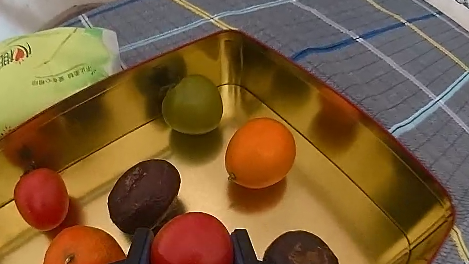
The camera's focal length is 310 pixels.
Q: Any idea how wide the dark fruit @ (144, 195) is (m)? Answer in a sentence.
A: The dark fruit @ (144, 195) measures 0.041 m across.
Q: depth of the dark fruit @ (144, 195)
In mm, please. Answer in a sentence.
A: The distance from the camera to the dark fruit @ (144, 195) is 144 mm.
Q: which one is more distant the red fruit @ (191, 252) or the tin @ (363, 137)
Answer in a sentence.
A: Of the red fruit @ (191, 252) and the tin @ (363, 137), the one sitting further away is the tin.
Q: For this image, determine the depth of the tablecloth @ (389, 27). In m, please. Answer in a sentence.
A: From the lens, the tablecloth @ (389, 27) is about 0.278 m away.
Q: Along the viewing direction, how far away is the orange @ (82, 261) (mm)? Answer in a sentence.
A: The orange @ (82, 261) is at a depth of 121 mm.
